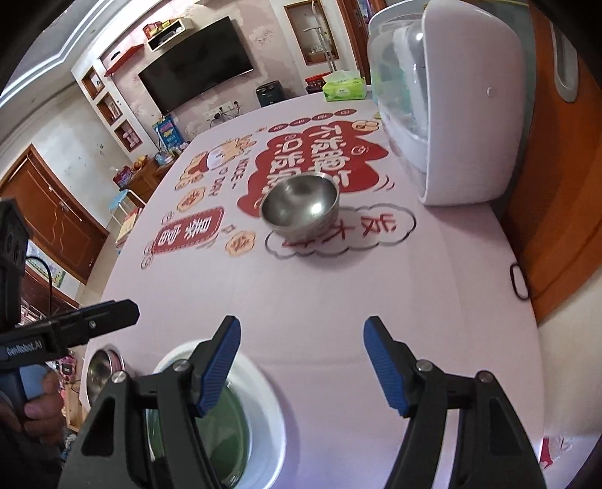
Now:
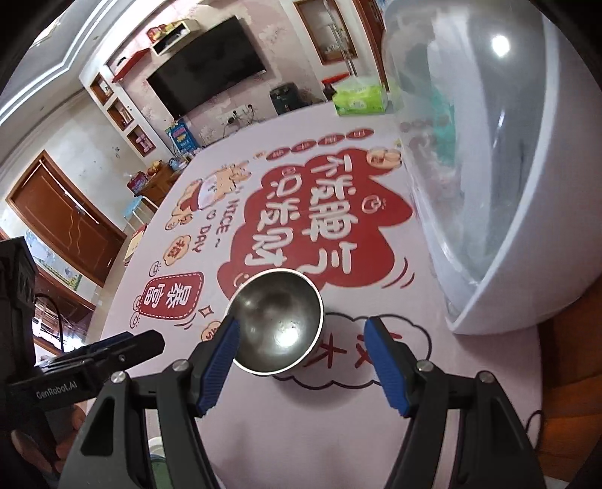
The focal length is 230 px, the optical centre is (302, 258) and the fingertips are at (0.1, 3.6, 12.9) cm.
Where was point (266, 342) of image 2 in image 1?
[295, 218]
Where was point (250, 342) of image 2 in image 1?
[281, 221]
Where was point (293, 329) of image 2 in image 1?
[317, 203]
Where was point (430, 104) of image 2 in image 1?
[397, 79]
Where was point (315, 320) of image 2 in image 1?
[333, 194]
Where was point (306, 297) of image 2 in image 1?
[324, 184]
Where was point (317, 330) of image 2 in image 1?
[336, 197]
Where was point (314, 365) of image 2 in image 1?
[331, 240]
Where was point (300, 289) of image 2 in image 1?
[319, 181]
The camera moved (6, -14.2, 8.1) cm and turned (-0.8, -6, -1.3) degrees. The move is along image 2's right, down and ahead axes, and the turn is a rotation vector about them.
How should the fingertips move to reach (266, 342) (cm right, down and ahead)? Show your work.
Match in image 1: (295, 218)
Lens distortion: small
With the camera's turn undone = (295, 218) rotated by (0.8, 6, 1.3) degrees = (320, 215)
Shift in y = 215 - 342 = -127 px
Pixels from centre = 215 - 258 = -43 px
Depth = (focal length * move down - pixels from centre * move ahead) / shift = (230 * (-14.2) - (-43) * 8.1) / (-127) = (-3266 - (-348.3)) / (-127) = -2917.7 / (-127) = 23.0 cm
Right of the camera ~ -3.7 cm
Down from the camera ~ 8.8 cm
Offset = (right, down, depth) - fingertips = (-3.7, 8.8, 23.0) - (0.1, 3.6, 12.9) = (-3.8, 5.2, 10.1) cm
Between the fingers? no
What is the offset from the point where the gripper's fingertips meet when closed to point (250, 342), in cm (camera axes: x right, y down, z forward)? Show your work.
Match in image 1: (281, 221)
Lens distortion: small
With the camera's turn undone = (281, 221) rotated by (0.8, 6, 1.3) degrees = (306, 218)
Shift in y = 218 - 342 = -124 px
Pixels from centre = 218 - 258 = -40 px
Depth = (focal length * move down - pixels from centre * move ahead) / shift = (230 * (-14.2) - (-40) * 8.1) / (-124) = (-3266 - (-324)) / (-124) = -2942 / (-124) = 23.7 cm
Right of the camera ~ -5.7 cm
Down from the camera ~ 9.2 cm
Offset = (right, down, depth) - fingertips = (-5.7, 9.2, 23.7) - (0.1, 3.6, 12.9) = (-5.8, 5.6, 10.8) cm
Between the fingers? no
